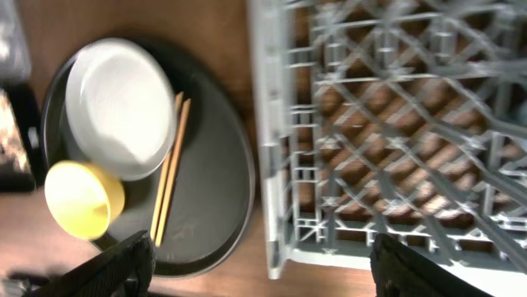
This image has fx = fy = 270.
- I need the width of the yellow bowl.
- roughly 4.9 inches
